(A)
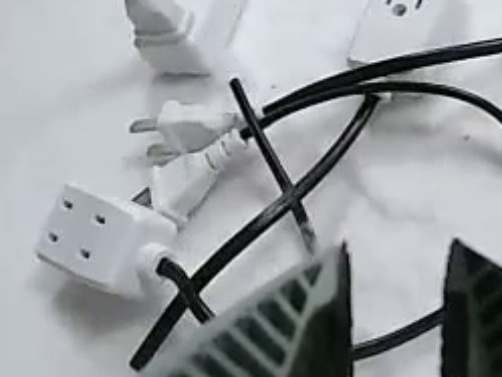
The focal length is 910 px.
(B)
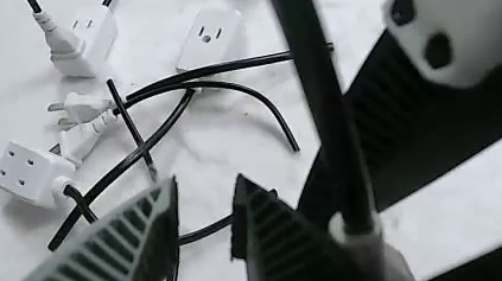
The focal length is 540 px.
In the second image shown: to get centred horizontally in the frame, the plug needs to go right.
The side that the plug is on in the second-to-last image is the left.
